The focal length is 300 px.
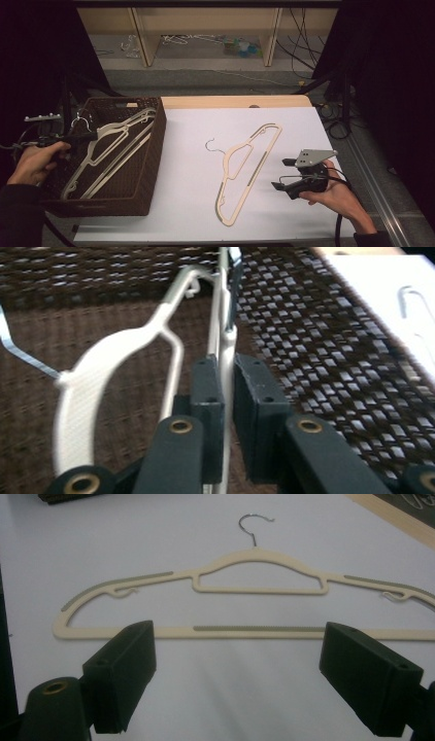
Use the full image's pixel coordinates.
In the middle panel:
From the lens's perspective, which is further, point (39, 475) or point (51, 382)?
point (51, 382)

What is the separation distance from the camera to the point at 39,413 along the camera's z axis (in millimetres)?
205

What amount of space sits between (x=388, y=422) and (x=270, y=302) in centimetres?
14.5

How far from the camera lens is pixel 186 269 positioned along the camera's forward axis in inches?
12.03

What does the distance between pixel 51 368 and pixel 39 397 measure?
24 mm

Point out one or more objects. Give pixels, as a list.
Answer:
- cream hanger (119, 347)

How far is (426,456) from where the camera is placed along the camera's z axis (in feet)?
0.665

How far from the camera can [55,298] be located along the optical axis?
0.257 metres

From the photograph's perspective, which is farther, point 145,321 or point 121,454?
point 145,321

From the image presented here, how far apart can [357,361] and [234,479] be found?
131 millimetres

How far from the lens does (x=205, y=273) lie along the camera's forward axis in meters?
0.320

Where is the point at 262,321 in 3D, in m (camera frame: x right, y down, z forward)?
(0.046, -0.051, 0.308)

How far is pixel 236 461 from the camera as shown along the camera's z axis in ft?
0.798

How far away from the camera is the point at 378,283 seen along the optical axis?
0.538 m

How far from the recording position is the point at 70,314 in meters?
0.255

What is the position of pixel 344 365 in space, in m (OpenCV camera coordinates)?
(0.100, -0.005, 0.240)

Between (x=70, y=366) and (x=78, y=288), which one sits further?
(x=78, y=288)

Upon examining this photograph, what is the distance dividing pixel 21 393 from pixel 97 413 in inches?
2.19
